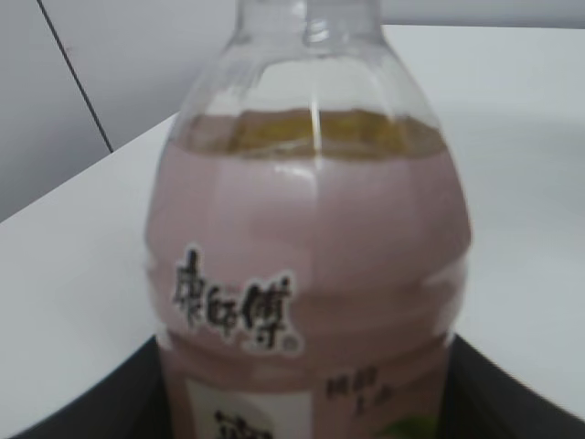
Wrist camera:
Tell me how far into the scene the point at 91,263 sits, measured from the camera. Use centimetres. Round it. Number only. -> 34
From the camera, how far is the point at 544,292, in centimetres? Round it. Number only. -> 25
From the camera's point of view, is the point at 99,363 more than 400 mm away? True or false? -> False
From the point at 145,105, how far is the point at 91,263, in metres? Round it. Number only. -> 0.31
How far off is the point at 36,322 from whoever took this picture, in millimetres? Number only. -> 306
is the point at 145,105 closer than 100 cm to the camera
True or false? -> True
